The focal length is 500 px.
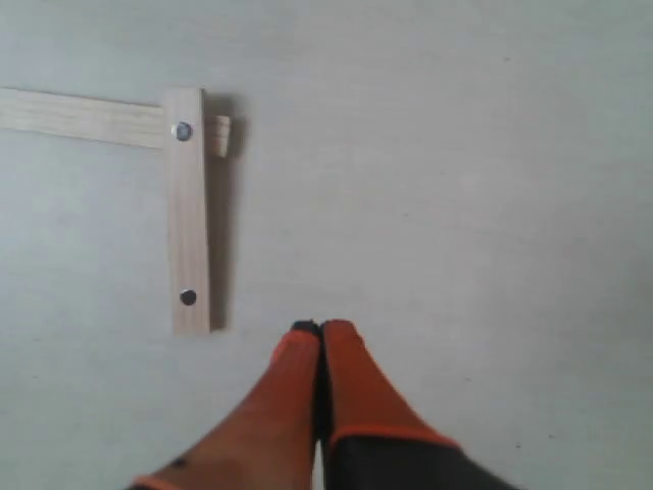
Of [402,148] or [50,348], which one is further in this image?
[50,348]

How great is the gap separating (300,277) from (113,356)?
0.317ft

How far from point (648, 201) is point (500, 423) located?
116 millimetres

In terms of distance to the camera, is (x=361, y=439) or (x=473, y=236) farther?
(x=473, y=236)

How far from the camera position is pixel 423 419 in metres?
0.23

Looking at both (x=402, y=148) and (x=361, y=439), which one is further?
(x=402, y=148)

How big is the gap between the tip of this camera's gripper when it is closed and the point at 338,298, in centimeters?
10.9

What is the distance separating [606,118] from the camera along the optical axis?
0.697ft

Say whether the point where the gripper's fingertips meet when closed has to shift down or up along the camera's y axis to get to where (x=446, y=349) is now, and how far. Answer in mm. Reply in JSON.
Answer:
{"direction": "down", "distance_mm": 25}

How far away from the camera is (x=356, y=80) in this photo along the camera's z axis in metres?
0.22

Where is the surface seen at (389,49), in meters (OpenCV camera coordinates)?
(0.027, -0.075, 0.216)

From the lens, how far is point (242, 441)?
6.9cm

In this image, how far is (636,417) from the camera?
8.86 inches

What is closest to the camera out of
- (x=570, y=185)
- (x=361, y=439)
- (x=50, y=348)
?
(x=361, y=439)

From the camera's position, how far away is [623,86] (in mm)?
211

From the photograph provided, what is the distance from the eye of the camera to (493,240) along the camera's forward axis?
221 millimetres

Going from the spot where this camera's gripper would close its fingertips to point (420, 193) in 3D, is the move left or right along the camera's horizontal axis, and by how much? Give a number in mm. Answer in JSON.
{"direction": "right", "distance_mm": 43}

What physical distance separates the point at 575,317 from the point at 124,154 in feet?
0.70

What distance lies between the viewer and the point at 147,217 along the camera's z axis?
0.755ft

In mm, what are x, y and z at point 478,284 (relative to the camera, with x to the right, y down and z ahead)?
(68, 27, 224)

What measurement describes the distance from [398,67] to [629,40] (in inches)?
3.71

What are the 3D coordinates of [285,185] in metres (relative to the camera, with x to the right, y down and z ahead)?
(-0.018, -0.017, 0.225)

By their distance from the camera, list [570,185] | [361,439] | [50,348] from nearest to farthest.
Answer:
[361,439] < [570,185] < [50,348]

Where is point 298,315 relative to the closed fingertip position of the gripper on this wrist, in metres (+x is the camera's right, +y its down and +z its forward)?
(-0.012, 0.010, 0.111)

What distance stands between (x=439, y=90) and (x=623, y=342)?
0.447 ft

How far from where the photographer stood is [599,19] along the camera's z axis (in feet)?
0.69

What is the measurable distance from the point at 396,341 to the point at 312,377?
0.476 ft
